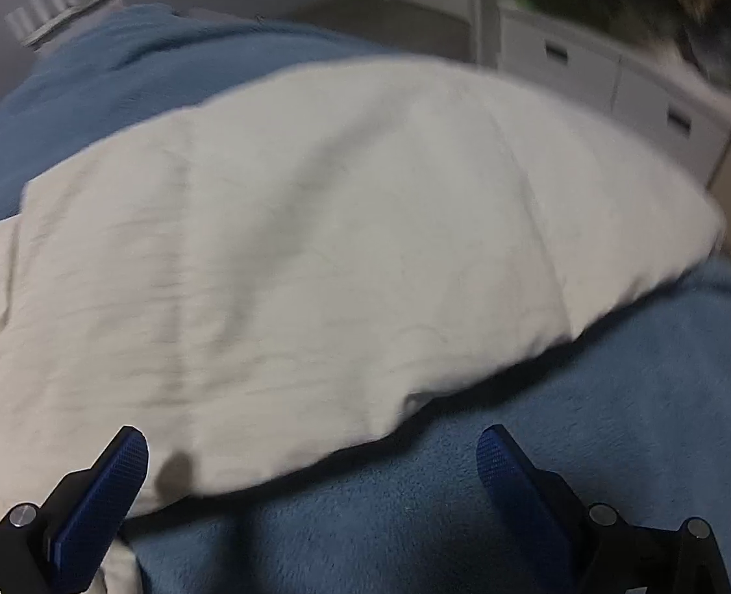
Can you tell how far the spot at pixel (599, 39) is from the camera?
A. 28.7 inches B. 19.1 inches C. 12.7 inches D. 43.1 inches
A
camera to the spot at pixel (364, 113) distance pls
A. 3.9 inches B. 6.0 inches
B
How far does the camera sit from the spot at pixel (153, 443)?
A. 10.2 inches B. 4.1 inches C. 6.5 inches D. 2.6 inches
B
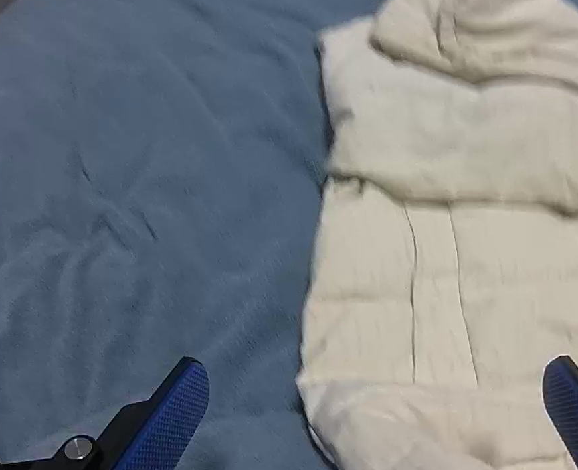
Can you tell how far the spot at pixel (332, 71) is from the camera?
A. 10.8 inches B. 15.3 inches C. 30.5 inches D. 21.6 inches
B
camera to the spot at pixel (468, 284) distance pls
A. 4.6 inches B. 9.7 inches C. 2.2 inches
B
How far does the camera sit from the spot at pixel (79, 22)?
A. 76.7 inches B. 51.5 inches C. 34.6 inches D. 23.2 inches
D
